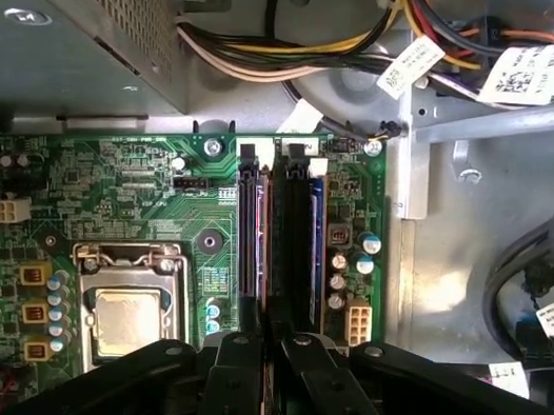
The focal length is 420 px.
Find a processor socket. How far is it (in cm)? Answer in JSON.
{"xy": [133, 299], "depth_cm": 19.2}
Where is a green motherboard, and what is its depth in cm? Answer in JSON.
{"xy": [14, 225], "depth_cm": 19.5}
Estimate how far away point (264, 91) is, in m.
0.193
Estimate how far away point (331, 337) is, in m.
0.186
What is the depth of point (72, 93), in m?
0.131
